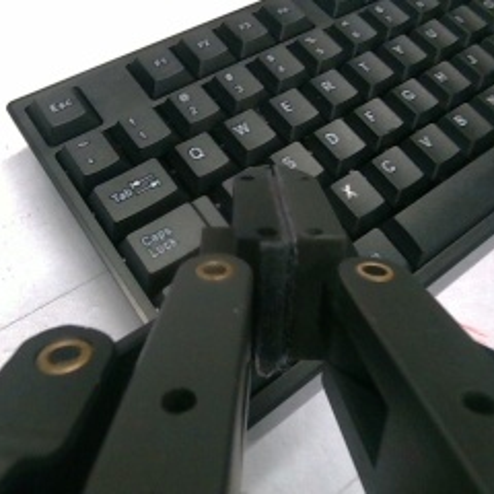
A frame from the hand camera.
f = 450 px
**Question:** Please compare the black keyboard and the key at pixel (x=128, y=200) and say which is nearer to the camera. Tell me briefly.
**Answer:** The key, I think.

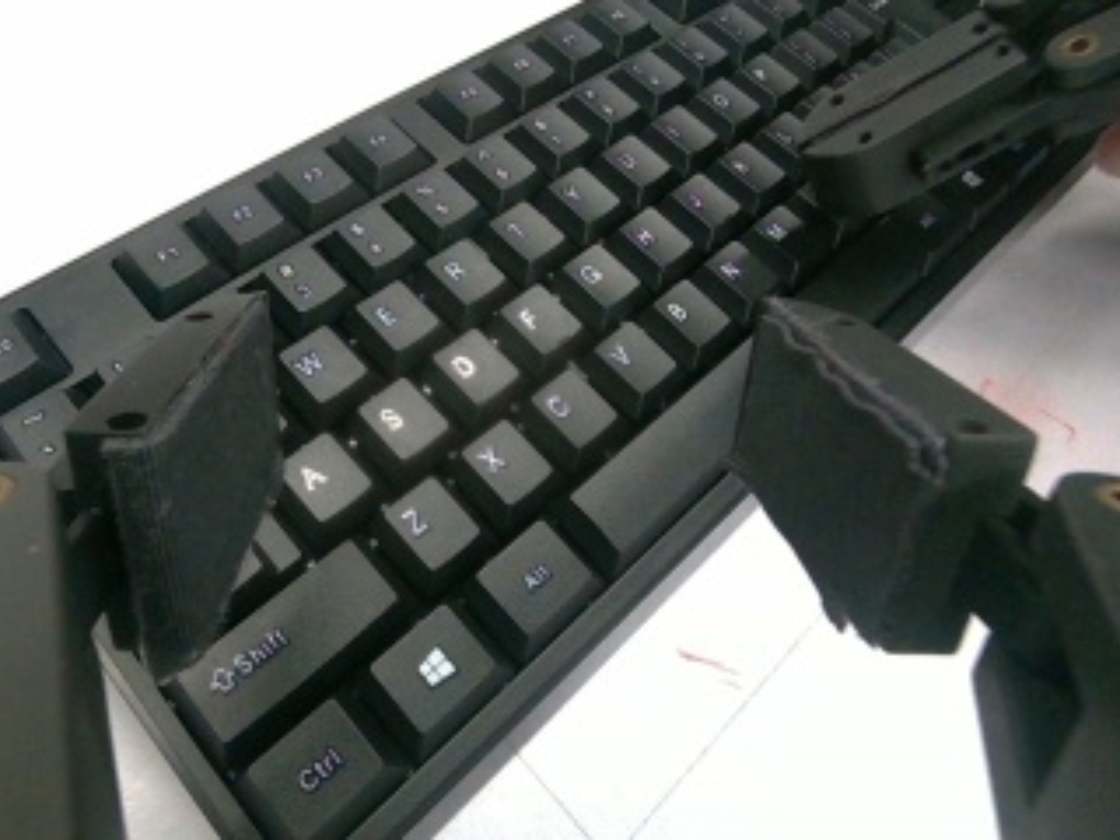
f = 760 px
**Question:** Please compare the black keyboard and the key at pixel (x=533, y=589) and say which is nearer to the camera. Tell me briefly.
**Answer:** The key, I think.

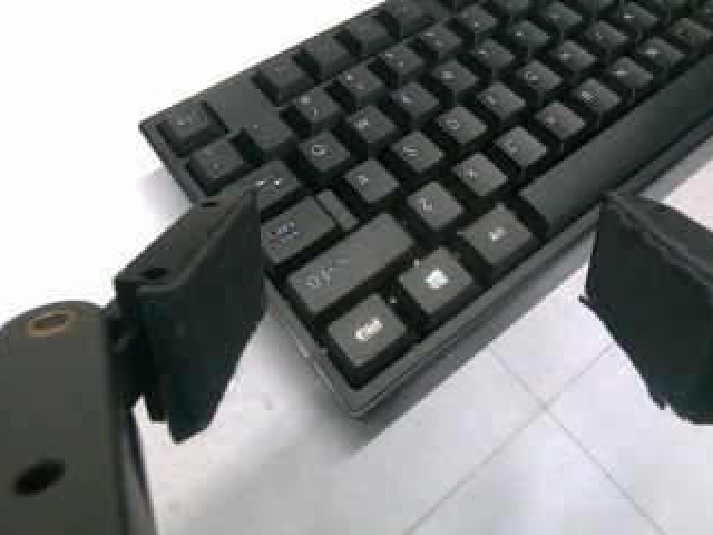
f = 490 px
**Question:** Please compare the keyboard and the key at pixel (x=330, y=284) and say which is nearer to the camera. Tell me briefly.
**Answer:** The key, I think.

